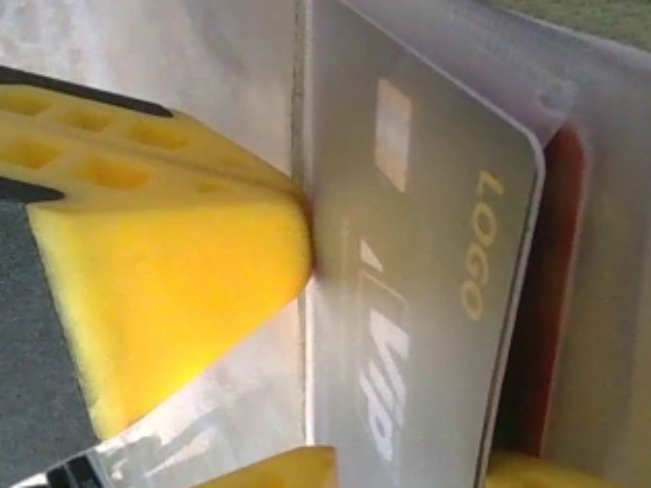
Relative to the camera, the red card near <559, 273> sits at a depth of 0.09 m.
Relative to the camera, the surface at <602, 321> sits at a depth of 0.08 m.
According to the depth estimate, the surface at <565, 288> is 0.09 m from the camera.
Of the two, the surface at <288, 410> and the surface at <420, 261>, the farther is the surface at <288, 410>.
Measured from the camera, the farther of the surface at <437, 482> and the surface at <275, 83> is the surface at <275, 83>.
